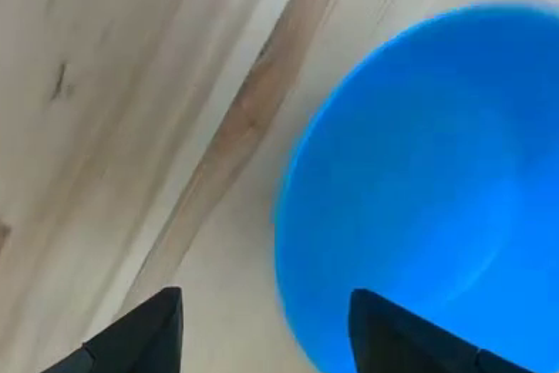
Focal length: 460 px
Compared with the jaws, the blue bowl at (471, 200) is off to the right.
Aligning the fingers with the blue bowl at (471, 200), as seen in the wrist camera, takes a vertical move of 6 millimeters up.
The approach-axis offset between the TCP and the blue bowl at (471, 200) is 76 millimeters.
